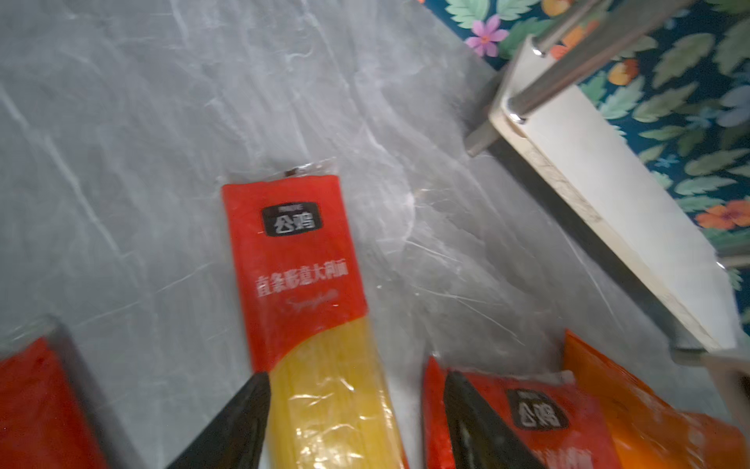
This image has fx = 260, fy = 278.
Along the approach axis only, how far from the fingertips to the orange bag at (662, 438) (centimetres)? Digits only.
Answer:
7.2
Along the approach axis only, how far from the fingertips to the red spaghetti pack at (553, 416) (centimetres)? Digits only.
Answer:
5.8
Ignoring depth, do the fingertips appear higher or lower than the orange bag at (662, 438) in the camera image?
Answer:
higher
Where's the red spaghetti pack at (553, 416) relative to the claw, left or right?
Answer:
right
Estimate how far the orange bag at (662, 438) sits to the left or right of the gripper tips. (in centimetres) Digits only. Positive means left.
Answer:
-27.5
